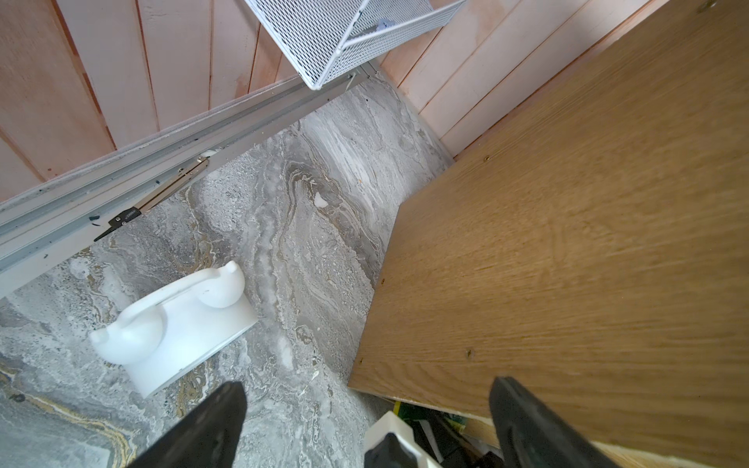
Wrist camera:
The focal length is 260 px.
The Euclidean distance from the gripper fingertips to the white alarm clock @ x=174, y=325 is 14 centimetres.
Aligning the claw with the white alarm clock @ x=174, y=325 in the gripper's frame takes 12 centimetres to the left and 3 centimetres down.
